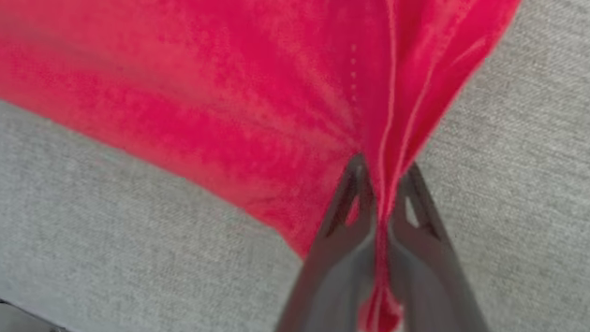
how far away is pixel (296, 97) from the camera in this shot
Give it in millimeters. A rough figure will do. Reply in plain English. Close to 126 mm.
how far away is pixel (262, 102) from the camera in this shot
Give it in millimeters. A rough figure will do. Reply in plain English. Close to 130 mm.
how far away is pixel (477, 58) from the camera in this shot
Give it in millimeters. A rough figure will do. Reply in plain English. Close to 113 mm.
